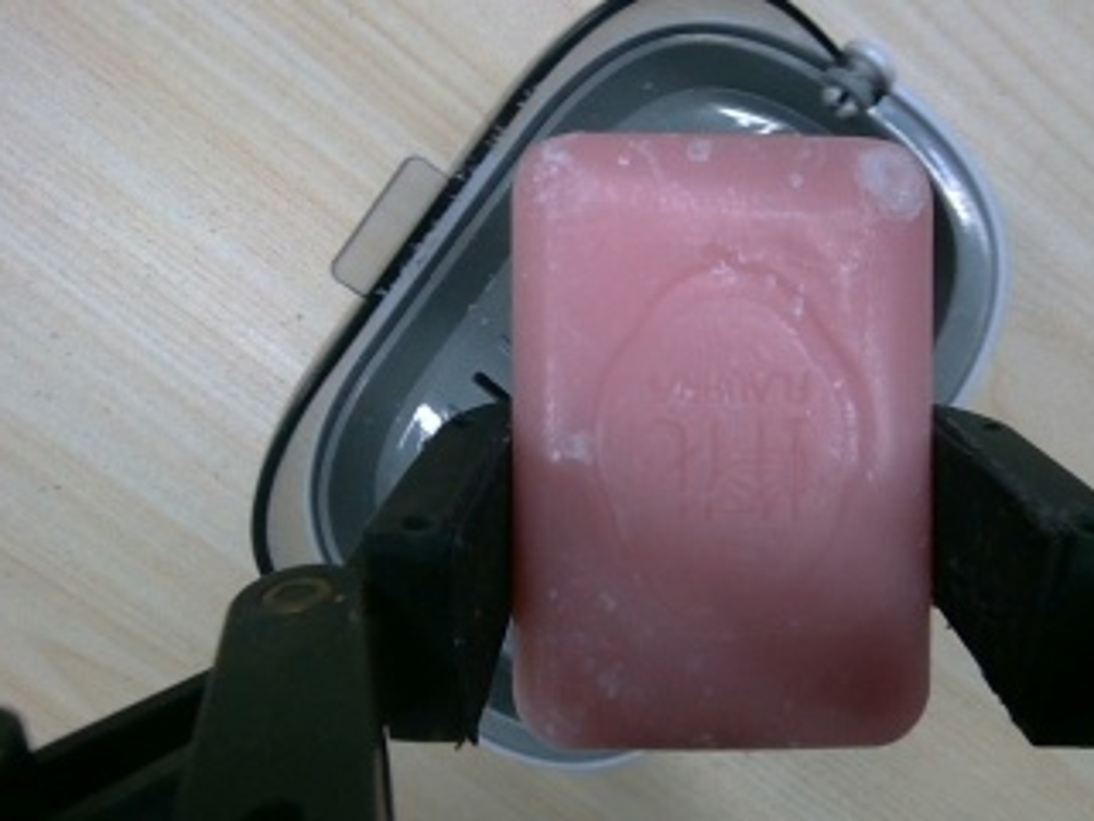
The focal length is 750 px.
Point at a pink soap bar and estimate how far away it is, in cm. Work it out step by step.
Position in the image: (719, 254)
Edges: (723, 138), (723, 747)
Size in the image = 747 - 138 = 609 px
Real size ≈ 6.5 cm
Depth = focal length · real size / size in the image = 750 · 6.5 / 609 = 8.0 cm
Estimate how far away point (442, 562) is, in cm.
6.5
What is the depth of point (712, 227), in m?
0.078
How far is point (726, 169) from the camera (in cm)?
7.8
